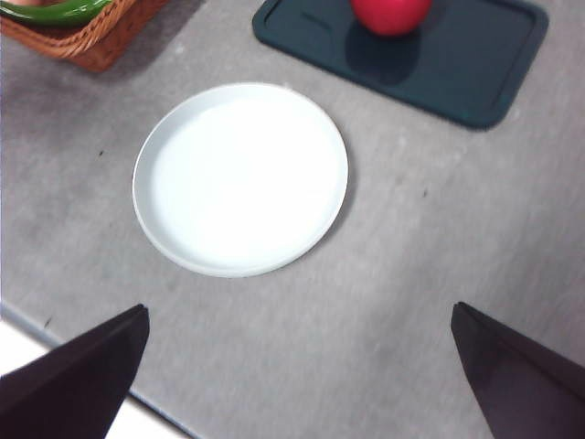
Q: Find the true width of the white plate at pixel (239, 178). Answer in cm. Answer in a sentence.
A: I'd say 18.6 cm.
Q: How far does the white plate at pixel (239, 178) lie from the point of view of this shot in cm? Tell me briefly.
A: Somewhere near 36.7 cm.
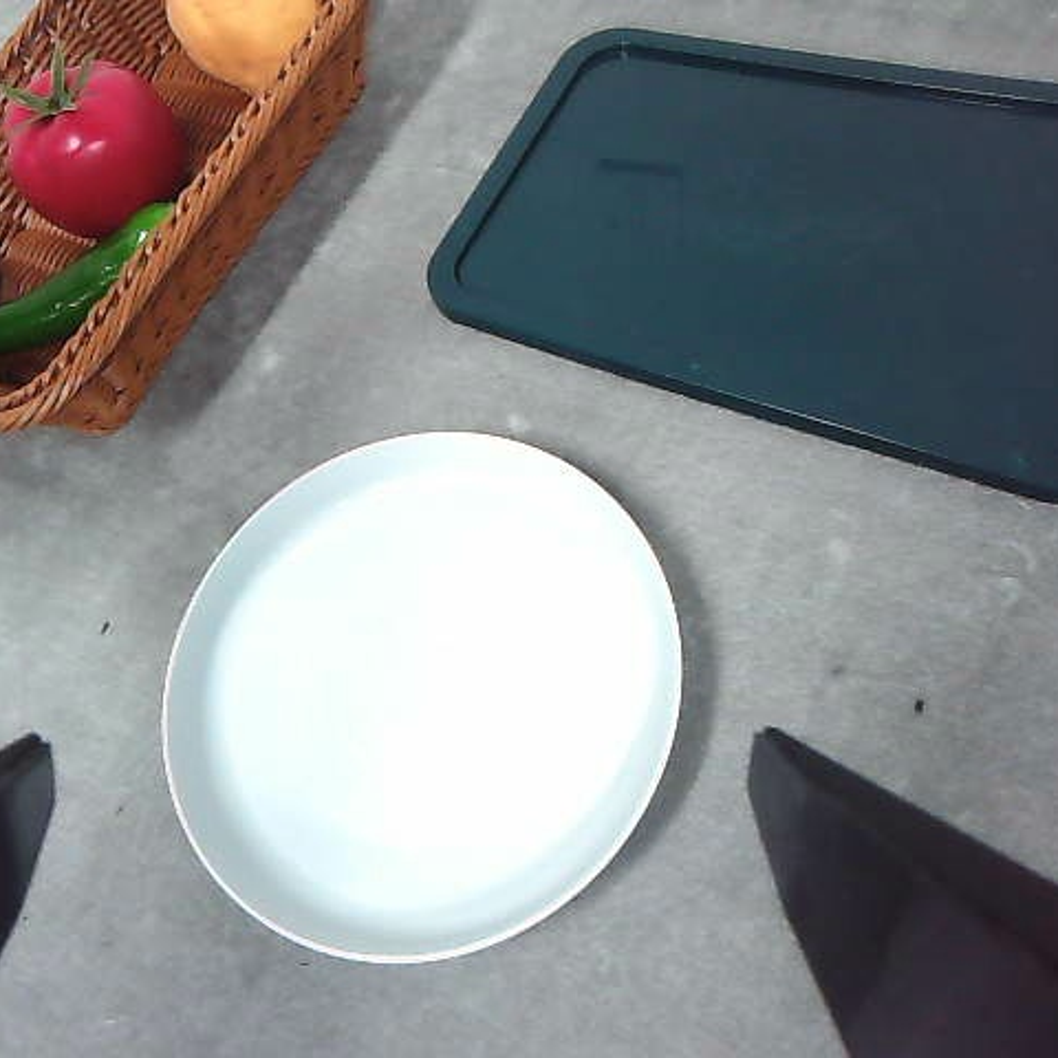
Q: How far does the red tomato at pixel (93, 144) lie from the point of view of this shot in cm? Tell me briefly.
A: Somewhere near 45.7 cm.
